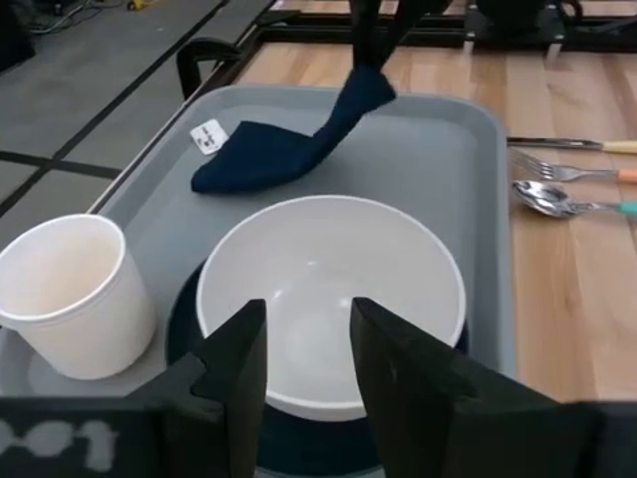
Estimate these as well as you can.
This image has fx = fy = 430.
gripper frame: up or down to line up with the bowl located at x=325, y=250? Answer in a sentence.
For pointing at the bowl located at x=325, y=250, the required vertical shift in the gripper's frame is down.
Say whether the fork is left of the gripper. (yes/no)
no
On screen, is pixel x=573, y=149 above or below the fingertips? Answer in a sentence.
In the shot, pixel x=573, y=149 is above the fingertips.
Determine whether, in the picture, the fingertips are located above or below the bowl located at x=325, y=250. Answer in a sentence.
In the picture, the fingertips are below the bowl located at x=325, y=250.
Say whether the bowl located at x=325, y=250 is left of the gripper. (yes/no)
no
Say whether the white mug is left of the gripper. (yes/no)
yes
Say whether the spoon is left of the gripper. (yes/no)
no
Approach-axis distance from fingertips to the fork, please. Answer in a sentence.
The fingertips would come level with the fork after a forward move of 0.315 metres.
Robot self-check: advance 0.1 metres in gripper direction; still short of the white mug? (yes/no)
yes
